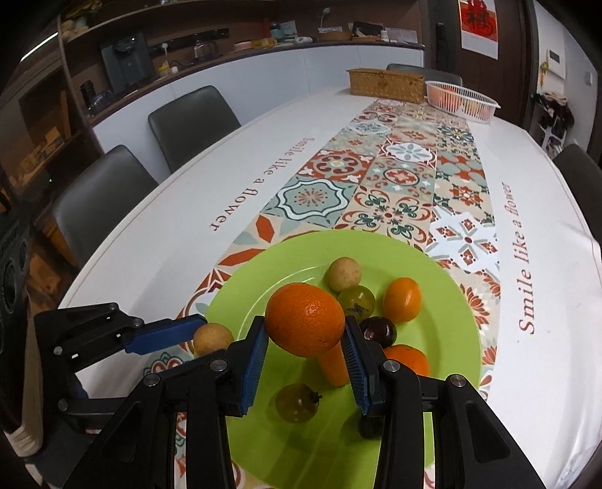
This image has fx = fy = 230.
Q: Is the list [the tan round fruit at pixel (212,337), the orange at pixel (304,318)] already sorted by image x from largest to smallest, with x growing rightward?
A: no
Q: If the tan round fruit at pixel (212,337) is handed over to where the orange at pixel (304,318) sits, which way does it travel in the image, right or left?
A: right
